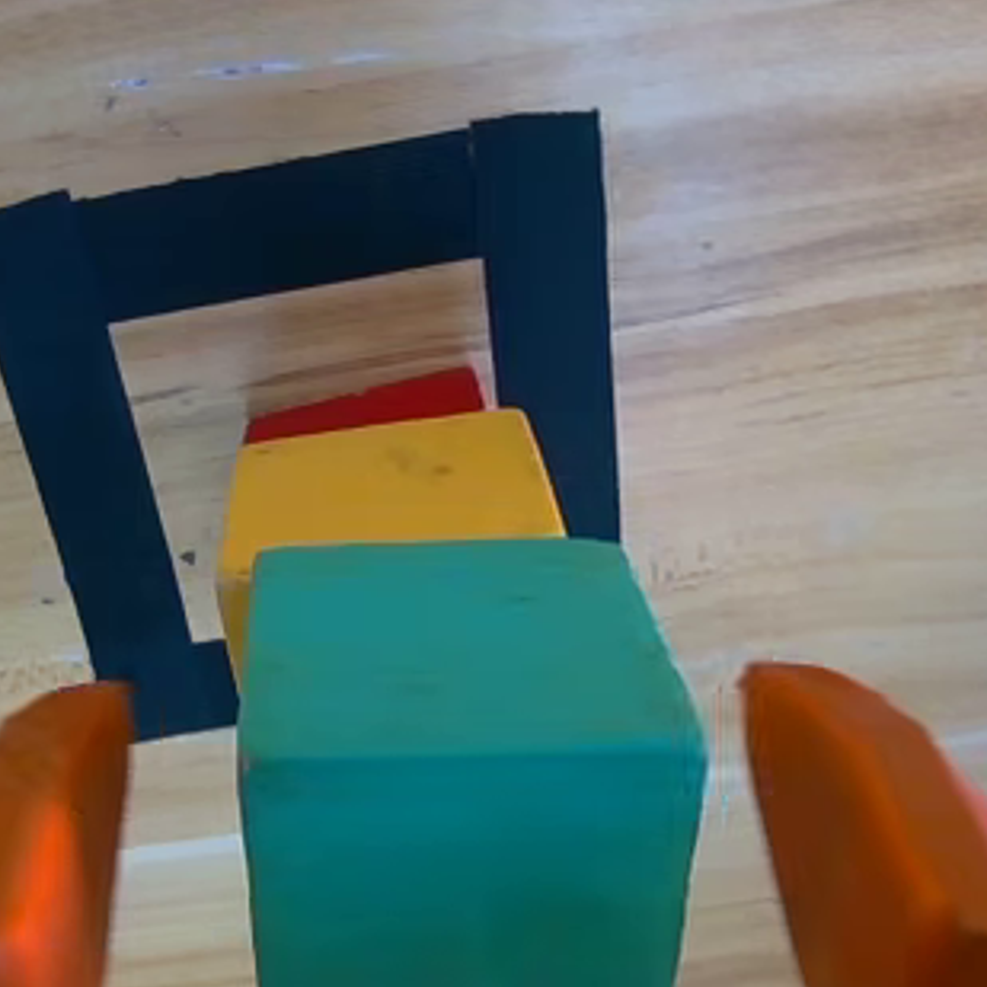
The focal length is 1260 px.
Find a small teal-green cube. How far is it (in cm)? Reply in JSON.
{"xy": [467, 729], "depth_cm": 10.6}
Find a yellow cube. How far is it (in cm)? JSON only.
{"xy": [423, 480], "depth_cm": 16.7}
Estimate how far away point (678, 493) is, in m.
0.225
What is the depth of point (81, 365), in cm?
21.1
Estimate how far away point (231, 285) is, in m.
0.204
